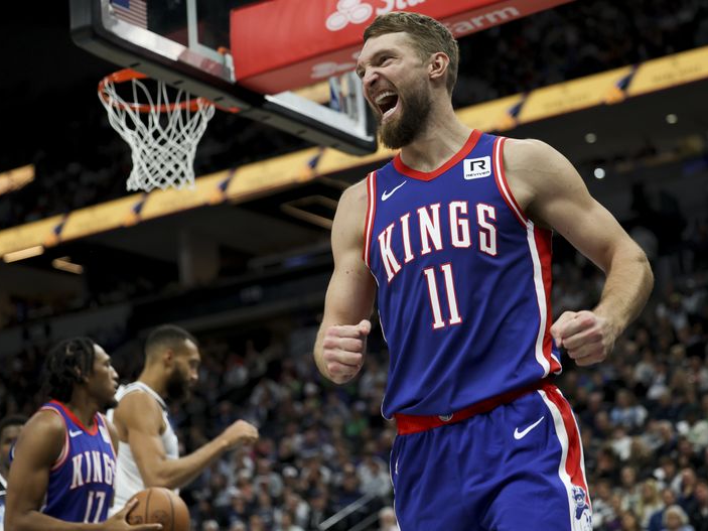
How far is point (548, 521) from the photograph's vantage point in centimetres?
559

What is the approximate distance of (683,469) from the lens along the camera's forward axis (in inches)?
896

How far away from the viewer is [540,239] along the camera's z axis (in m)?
6.27

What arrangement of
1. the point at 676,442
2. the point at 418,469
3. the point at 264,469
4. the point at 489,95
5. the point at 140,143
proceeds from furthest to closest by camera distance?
1. the point at 489,95
2. the point at 264,469
3. the point at 676,442
4. the point at 140,143
5. the point at 418,469

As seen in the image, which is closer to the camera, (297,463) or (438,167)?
(438,167)

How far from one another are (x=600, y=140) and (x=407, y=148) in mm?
36840

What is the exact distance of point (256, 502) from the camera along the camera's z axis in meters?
29.4

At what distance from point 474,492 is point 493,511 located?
0.08 metres

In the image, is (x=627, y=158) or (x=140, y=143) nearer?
(x=140, y=143)

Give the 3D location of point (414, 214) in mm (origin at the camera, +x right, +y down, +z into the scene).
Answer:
(170, -145, 6253)

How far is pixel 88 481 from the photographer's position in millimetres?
10601

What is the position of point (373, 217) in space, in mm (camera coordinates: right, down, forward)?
(56, -141, 6480)

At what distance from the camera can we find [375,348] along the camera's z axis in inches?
1604

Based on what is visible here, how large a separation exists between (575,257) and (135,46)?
28.2 m

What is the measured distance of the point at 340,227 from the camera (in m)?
6.73

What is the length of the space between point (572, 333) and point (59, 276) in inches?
2151

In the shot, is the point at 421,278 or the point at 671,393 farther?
the point at 671,393

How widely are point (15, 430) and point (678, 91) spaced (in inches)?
1010

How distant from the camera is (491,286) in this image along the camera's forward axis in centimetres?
602

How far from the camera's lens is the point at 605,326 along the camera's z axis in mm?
5301

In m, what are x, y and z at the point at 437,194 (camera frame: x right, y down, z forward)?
(0.24, -0.20, 6.28)

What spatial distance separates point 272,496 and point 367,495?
1.87 m

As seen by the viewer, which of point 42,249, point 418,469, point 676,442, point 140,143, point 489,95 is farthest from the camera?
point 42,249
